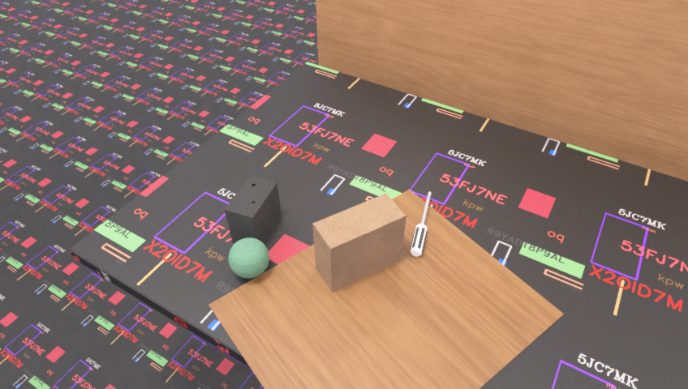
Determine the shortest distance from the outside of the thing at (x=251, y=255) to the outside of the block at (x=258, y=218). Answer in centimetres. 0.6
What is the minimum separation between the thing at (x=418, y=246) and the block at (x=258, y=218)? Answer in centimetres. 21.1
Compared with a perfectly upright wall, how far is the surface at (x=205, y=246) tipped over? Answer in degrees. 90
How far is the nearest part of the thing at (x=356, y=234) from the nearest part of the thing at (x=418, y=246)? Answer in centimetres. 1.7
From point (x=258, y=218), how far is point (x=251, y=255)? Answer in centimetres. 6.1
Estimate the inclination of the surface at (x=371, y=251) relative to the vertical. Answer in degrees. 0
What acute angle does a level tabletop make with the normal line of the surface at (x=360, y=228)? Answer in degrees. 90
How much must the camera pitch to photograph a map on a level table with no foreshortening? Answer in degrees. 45
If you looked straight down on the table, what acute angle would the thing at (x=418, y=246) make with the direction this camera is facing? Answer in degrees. 16
